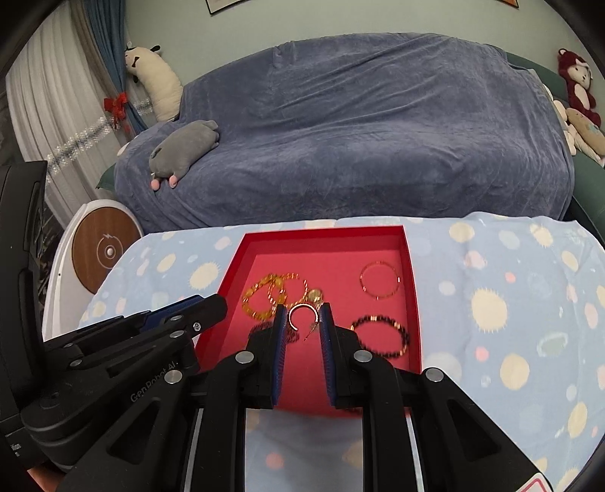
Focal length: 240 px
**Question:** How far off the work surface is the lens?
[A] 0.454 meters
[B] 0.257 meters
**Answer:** B

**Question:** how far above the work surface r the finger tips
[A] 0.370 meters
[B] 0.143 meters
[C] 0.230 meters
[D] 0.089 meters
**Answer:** B

